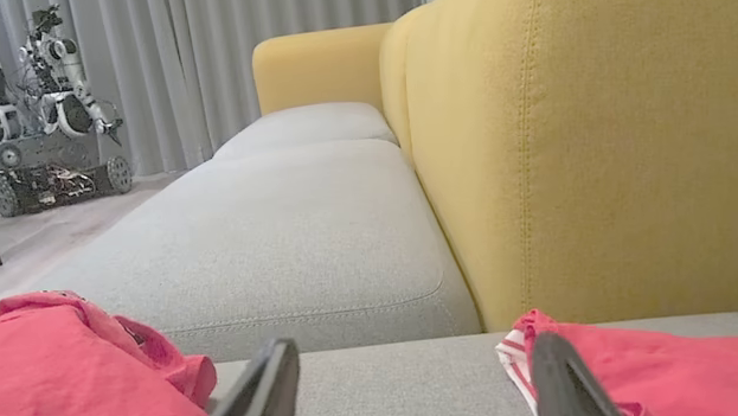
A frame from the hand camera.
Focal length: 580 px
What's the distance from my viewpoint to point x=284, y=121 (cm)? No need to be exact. Roughly 223 centimetres.
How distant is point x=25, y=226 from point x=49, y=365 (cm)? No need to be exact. Approximately 288 centimetres.
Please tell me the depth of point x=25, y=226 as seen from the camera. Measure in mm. Somewhere near 2747 millimetres.
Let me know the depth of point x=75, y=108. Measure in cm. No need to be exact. The camera is 327 centimetres from point x=75, y=108.
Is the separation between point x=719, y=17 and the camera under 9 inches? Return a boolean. false
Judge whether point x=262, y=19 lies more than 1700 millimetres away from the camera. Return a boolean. true
